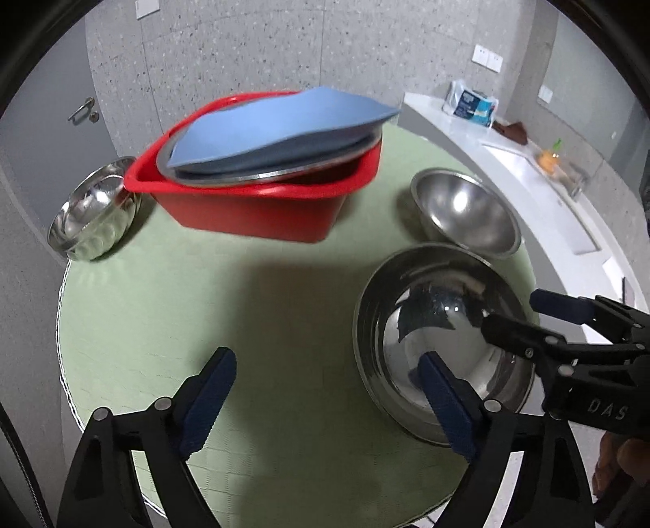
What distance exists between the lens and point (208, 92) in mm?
722

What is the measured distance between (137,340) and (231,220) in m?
0.169

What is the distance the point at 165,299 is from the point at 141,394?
107 mm

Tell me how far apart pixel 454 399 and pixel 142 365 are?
264 mm

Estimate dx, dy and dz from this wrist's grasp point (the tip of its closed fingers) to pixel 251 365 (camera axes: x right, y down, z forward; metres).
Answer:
(-0.065, 0.041, 0.081)

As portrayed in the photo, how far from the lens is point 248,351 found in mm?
219

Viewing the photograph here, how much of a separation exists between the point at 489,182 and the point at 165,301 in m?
0.822

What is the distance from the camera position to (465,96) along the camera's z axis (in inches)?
30.63

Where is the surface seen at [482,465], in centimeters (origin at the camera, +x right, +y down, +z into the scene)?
(3.9, 4.6, 4.1)

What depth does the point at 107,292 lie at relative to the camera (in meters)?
0.237

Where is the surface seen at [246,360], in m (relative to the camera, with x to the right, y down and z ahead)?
(-0.070, 0.072, 0.214)

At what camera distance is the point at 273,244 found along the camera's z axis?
0.284 meters

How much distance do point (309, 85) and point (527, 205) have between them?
899 millimetres

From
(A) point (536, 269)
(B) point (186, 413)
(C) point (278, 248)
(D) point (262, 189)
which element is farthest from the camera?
(A) point (536, 269)

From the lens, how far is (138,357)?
0.202 m

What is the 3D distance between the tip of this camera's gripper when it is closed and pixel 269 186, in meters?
0.142

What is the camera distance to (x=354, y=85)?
822mm

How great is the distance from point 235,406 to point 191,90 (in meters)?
1.094

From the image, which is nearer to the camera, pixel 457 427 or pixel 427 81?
pixel 457 427

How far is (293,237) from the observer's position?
278 millimetres

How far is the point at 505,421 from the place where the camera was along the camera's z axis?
0.174 feet

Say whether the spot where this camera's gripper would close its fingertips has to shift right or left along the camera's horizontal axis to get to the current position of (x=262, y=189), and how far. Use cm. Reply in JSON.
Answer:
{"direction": "left", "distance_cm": 5.2}

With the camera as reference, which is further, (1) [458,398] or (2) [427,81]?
(2) [427,81]

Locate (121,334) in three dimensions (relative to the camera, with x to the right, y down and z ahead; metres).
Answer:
(-0.226, 0.060, 0.212)

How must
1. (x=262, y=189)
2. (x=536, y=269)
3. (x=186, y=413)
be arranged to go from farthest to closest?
(x=536, y=269) > (x=262, y=189) > (x=186, y=413)

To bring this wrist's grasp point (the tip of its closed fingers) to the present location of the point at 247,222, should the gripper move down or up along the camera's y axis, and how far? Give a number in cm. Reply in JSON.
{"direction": "up", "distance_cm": 9.8}

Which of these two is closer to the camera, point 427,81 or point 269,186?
point 269,186
